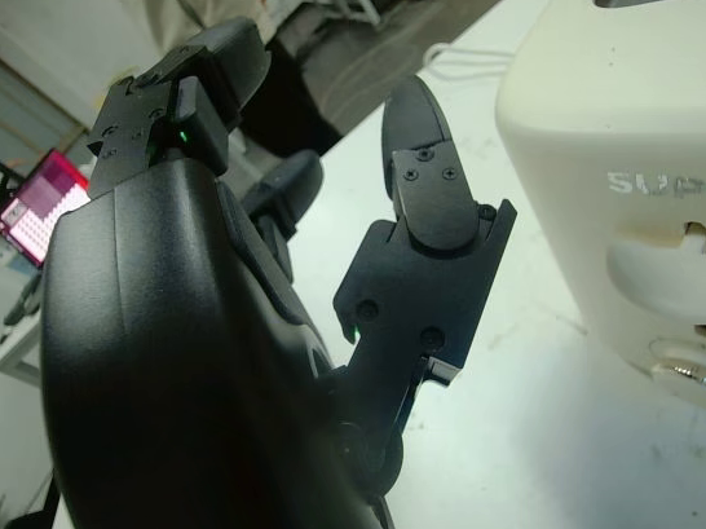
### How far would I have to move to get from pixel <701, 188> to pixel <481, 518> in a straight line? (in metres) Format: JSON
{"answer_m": 0.181}

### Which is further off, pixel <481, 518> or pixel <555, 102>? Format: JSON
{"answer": "pixel <481, 518>"}

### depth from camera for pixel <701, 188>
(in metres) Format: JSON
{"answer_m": 0.087}

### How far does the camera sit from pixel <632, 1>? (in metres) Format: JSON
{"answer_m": 0.113}

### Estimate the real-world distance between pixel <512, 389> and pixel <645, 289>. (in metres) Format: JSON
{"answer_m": 0.136}

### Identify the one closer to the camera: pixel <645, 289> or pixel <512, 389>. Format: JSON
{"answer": "pixel <645, 289>"}

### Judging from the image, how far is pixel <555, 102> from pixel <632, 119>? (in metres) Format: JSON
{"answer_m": 0.021}

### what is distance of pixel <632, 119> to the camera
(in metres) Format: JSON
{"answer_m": 0.089}

